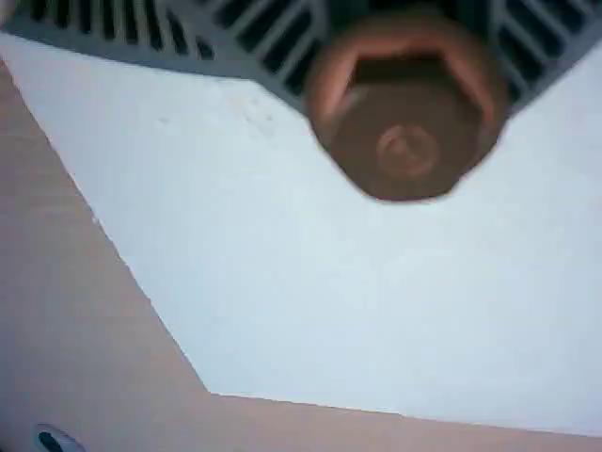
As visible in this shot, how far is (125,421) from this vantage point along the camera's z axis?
16.4 cm

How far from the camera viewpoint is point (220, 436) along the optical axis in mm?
178

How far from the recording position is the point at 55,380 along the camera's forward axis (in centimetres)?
16.1

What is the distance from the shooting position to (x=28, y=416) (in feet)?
0.497

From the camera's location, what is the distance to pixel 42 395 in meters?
0.157

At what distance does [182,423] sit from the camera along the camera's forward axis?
0.174 metres

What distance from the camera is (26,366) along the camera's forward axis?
16.0 cm

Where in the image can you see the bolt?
(403, 114)

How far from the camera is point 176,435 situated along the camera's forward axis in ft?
0.558
